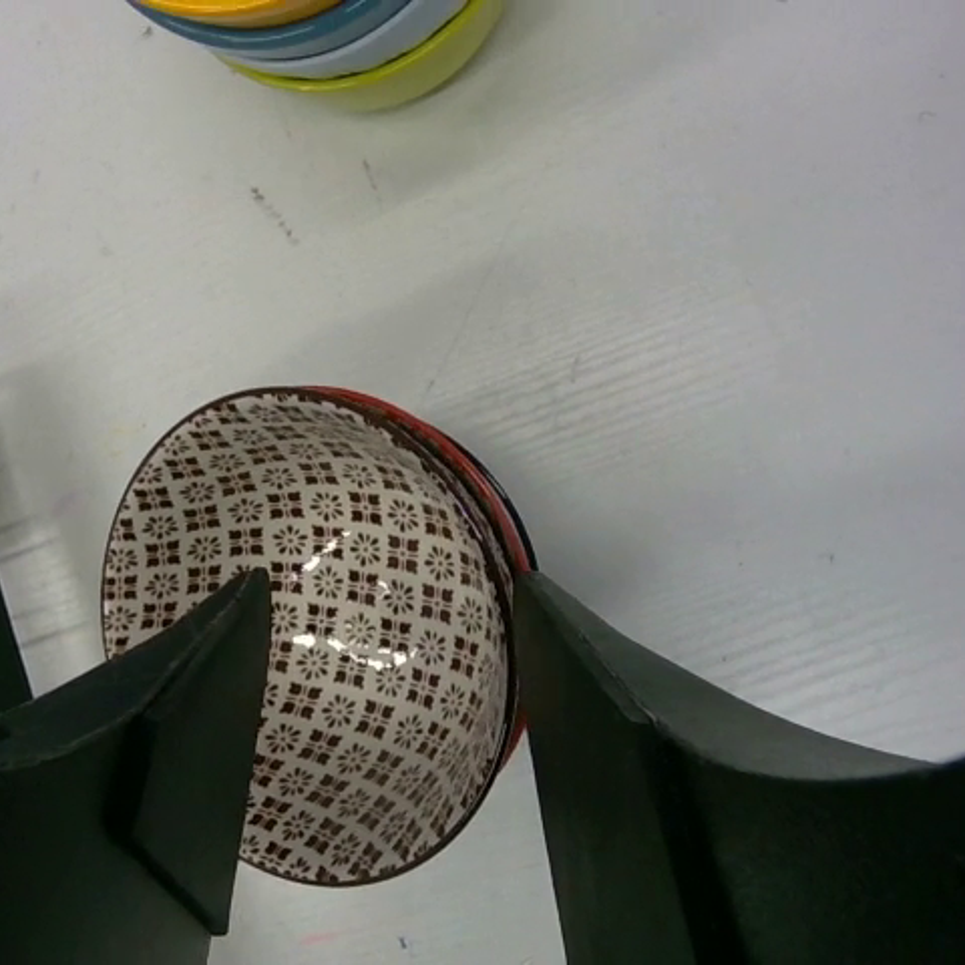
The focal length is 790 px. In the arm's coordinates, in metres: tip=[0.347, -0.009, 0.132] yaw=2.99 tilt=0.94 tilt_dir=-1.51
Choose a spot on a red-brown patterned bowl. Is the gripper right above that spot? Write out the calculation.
Red-brown patterned bowl: at (294, 483)
Going straight down, the gripper lands at: (442, 575)
Error right in the image ≈ -0.038 m
Error up in the image ≈ 0.023 m
Image right, in the arm's axes = (cos(yaw), sin(yaw)) = (cos(2.99), sin(2.99)) = (-0.989, 0.151)
Image up, in the arm's axes = (-sin(yaw), cos(yaw)) = (-0.151, -0.989)
Move = error right · image right + error up · image up = -0.038 · (-0.989, 0.151) + 0.023 · (-0.151, -0.989) = (0.034, -0.028) m
New position = tip + move = (0.347, -0.009) + (0.034, -0.028) = (0.381, -0.037) m
Distance to move = √(0.034² + (-0.028)²) = 0.044 m
Lined up (within 0.02 m)? 0.044 ≥ 0.02, so no
